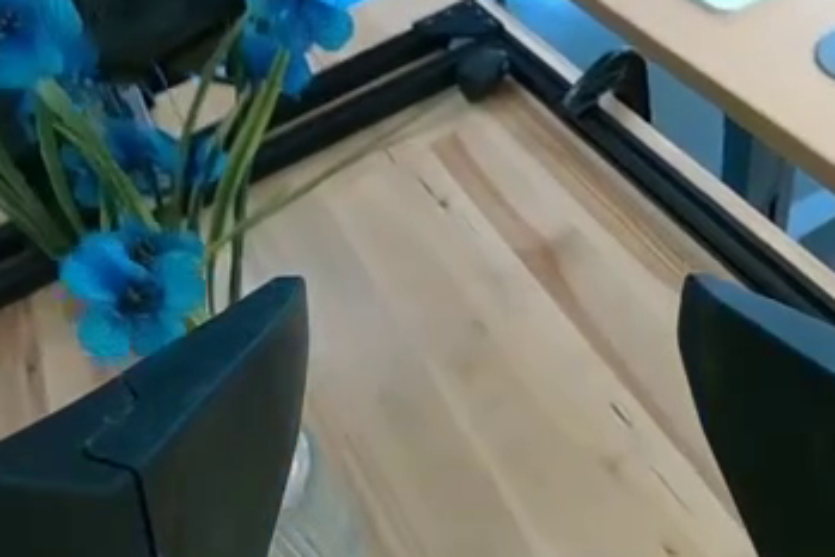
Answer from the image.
claw tip to the blue flowers located at (132,199) distance: 0.169 m
